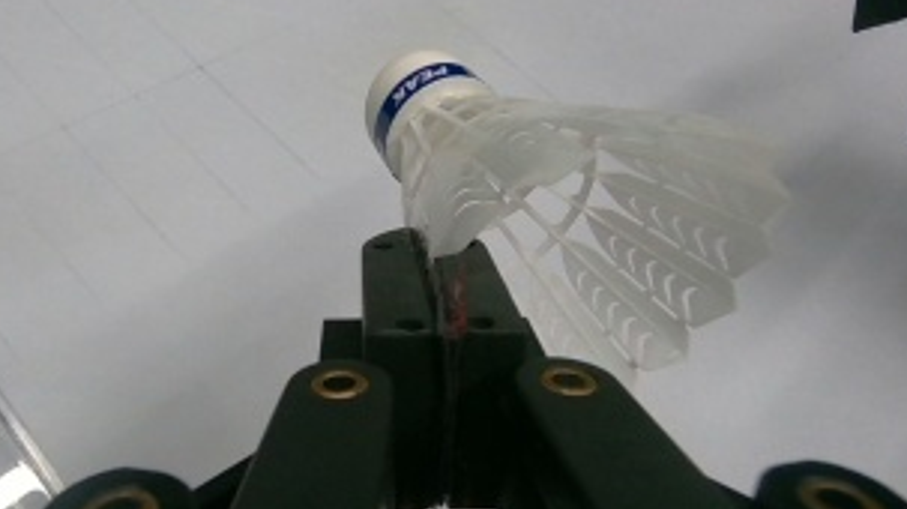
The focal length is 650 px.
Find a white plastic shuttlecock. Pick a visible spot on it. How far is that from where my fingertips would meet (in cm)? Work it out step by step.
Where the fingertips would meet: at (412, 295), depth ~ 10.8 cm
White plastic shuttlecock: at (627, 282), depth ~ 12.8 cm
Forward = object depth - fingertip depth = 12.8 - 10.8 = 2.0 cm
Right of the fingertips ~ 4.3 cm
Down from the fingertips ~ -0.3 cm
Straight-line distance = sqrt(forward**2 + right**2 + down**2) = sqrt(2.0**2 + 4.3**2 + (-0.3)**2) = 4.8 cm
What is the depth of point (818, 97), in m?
0.341
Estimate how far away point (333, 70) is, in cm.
28.0
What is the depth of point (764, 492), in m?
0.062
